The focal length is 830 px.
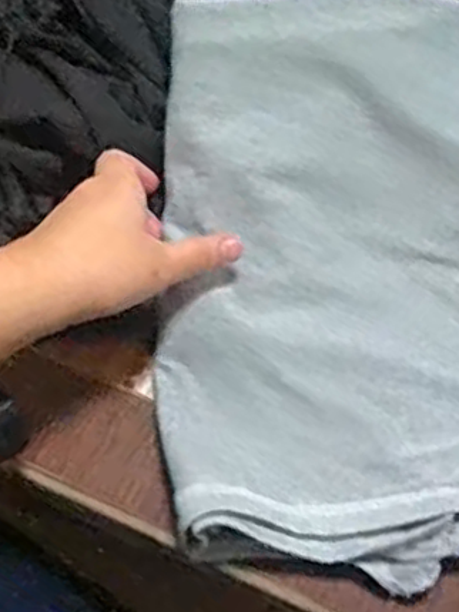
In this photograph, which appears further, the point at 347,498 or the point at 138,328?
the point at 138,328

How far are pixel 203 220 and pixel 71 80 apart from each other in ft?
0.42

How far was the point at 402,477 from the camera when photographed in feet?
1.49

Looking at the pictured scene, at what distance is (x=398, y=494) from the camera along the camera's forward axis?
0.45 m

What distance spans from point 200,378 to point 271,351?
0.146ft

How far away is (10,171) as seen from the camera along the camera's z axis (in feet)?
1.74

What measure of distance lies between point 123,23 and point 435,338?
0.29m

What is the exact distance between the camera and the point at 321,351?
0.49m

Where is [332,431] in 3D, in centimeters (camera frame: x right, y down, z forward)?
(5.9, 7.1, 47.4)

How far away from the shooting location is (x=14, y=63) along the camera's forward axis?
1.720ft

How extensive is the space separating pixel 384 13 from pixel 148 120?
0.17 meters

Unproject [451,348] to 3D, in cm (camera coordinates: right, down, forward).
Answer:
(13.5, 2.6, 50.0)

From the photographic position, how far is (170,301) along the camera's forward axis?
0.49 metres

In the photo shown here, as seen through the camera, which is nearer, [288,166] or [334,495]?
[334,495]

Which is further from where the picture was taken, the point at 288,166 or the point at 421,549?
the point at 288,166

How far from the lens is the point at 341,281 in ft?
1.67

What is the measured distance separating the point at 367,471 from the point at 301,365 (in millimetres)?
71

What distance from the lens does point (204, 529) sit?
43.1 cm

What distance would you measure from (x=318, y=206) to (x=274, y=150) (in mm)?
44

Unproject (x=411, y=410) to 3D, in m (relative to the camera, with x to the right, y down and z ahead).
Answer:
(0.105, 0.060, 0.479)

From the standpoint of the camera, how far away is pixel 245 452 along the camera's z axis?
0.47 meters
